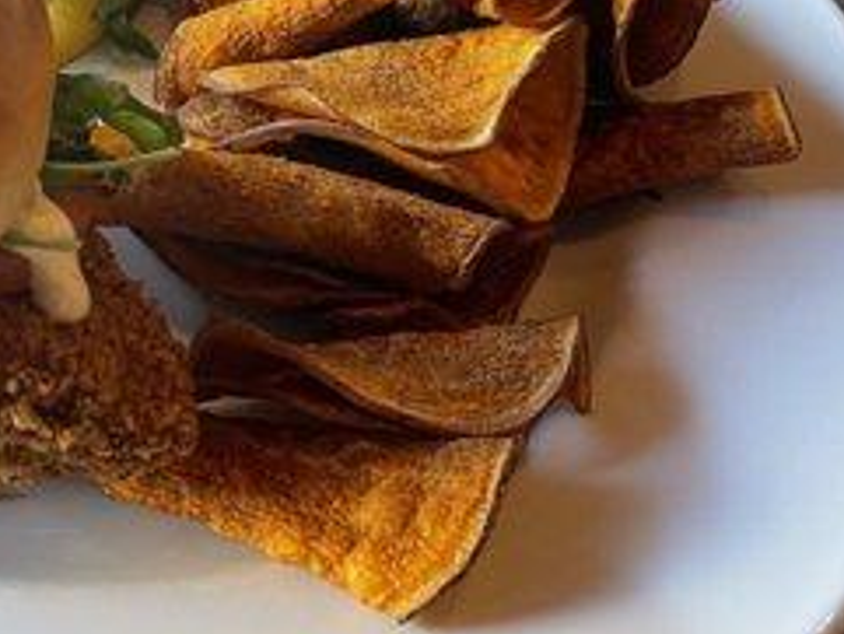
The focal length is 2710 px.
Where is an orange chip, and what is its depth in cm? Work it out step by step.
Position in the image: (306, 218)
Edge pixels: (85, 197), (495, 246)
Size in the image = sqrt((495 - 85)^2 + (246 - 197)^2) = 413 px
True size: about 7.1 cm
Distance from the camera = focal length * true size / size in the image = 2710 * 7.1 / 413 = 46.6 cm
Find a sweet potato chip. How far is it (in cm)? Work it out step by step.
Position in the image: (341, 502)
Edge pixels: (106, 485), (492, 520)
Size in the image = sqrt((492 - 106)^2 + (520 - 485)^2) = 388 px
True size: about 6.0 cm
Distance from the camera = focal length * true size / size in the image = 2710 * 6.0 / 388 = 41.9 cm
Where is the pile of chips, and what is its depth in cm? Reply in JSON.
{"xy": [390, 152], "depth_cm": 46.8}
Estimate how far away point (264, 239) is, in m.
0.468
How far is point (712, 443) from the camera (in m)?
0.433
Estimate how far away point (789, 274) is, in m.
0.464
